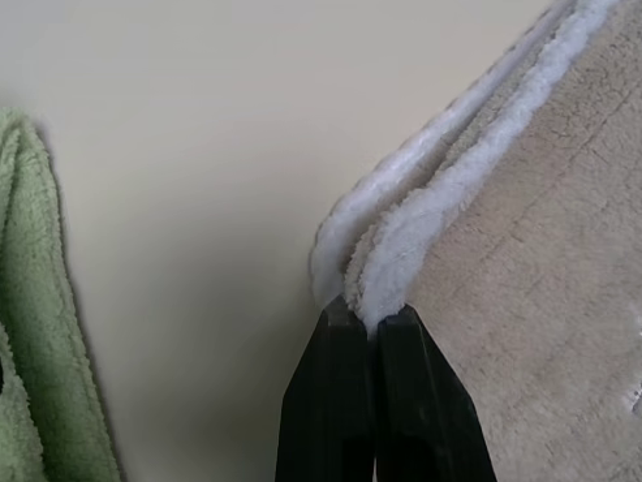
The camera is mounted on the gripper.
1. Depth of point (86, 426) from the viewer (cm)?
12.8cm.
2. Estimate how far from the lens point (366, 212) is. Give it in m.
0.143m.
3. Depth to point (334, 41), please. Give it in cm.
17.5cm.
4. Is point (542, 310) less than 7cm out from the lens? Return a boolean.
False
